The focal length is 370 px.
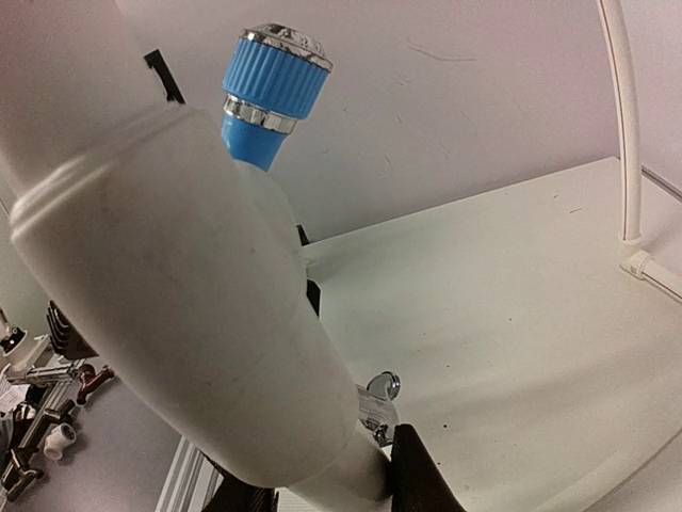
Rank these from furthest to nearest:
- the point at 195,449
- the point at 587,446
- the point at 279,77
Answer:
the point at 195,449
the point at 587,446
the point at 279,77

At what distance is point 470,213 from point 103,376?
0.75m

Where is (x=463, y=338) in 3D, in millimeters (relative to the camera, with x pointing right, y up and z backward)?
(153, -97, -408)

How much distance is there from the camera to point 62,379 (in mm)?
651

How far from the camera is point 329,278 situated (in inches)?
24.65

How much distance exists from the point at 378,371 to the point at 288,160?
17.67 inches

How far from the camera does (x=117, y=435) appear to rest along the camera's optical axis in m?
0.46

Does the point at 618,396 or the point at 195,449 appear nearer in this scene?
the point at 618,396

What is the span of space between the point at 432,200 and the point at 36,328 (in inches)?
48.02

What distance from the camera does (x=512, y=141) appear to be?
0.64m

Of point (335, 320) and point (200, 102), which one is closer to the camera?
point (335, 320)

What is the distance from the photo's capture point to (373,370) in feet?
1.38

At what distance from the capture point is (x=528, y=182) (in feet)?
2.11

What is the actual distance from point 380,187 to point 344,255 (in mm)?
158

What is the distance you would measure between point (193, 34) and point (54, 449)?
2.544 ft

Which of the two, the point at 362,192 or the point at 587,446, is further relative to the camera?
the point at 362,192

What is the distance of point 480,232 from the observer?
572 millimetres

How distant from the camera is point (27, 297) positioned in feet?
2.77

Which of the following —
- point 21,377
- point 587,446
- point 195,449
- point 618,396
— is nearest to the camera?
point 587,446

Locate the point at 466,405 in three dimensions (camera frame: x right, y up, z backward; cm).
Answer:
(13.3, -15.0, -33.2)

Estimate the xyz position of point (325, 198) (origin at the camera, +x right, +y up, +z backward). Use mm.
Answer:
(-16, 116, -734)

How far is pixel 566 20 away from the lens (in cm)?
49.8

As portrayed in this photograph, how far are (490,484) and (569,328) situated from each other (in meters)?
0.20
